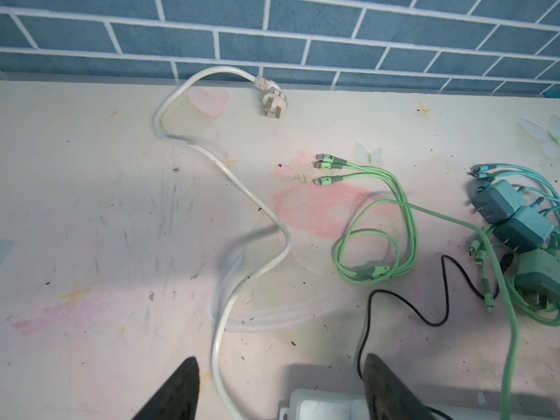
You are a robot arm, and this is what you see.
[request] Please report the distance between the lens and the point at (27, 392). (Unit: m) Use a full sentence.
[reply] The camera is separated from the point at (27, 392) by 0.179 metres.
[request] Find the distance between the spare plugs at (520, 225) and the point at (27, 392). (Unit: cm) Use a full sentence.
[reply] Measured point to point, the spare plugs at (520, 225) and the point at (27, 392) are 53.6 centimetres apart.
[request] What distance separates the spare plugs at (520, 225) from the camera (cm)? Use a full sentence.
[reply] The camera sees the spare plugs at (520, 225) at a depth of 29.7 centimetres.
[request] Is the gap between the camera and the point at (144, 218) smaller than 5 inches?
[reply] no
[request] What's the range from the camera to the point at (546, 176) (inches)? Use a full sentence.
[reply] From the viewpoint of this photo, the point at (546, 176) is 15.2 inches away.
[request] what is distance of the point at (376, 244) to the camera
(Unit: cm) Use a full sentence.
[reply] The camera sees the point at (376, 244) at a depth of 28.3 centimetres.
